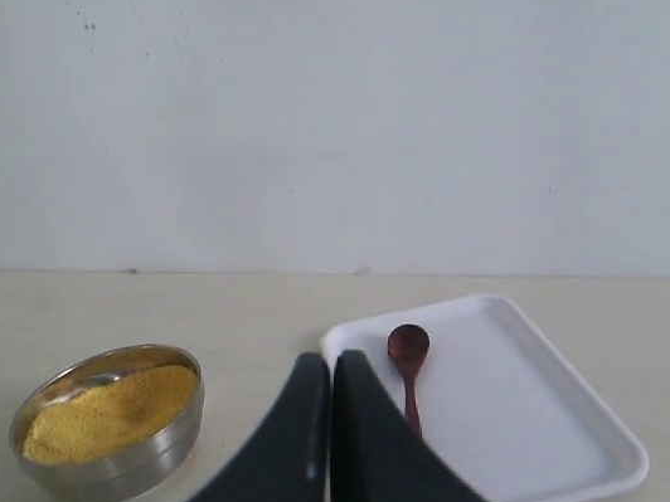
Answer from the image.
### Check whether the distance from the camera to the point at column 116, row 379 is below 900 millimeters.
Yes

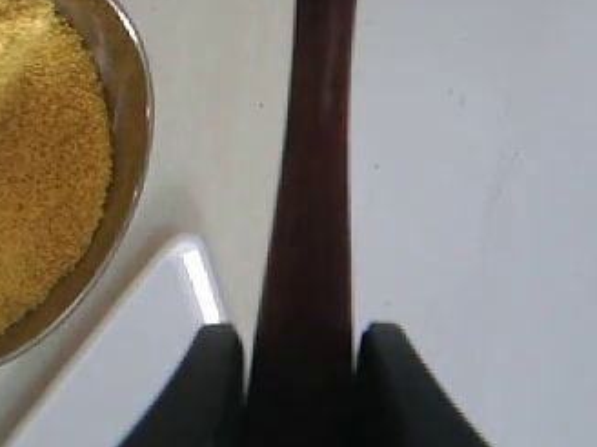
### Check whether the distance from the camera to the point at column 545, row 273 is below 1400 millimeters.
Yes

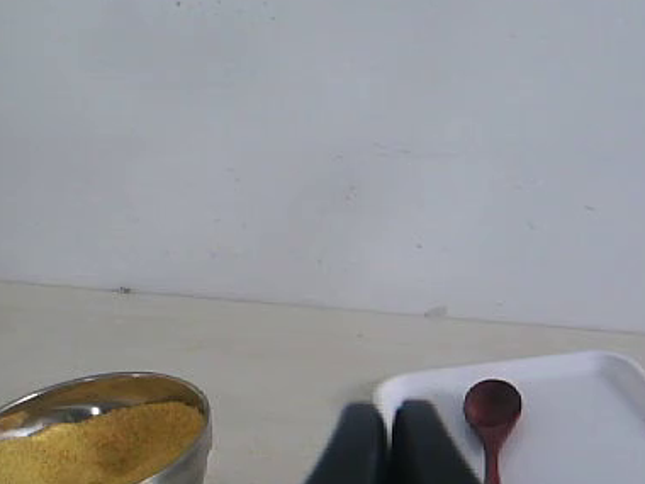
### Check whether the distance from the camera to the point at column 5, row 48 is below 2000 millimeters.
Yes

